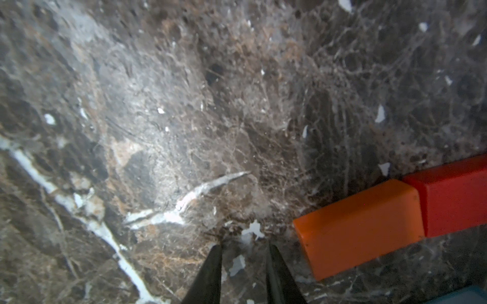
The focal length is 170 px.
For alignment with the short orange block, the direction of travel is right.
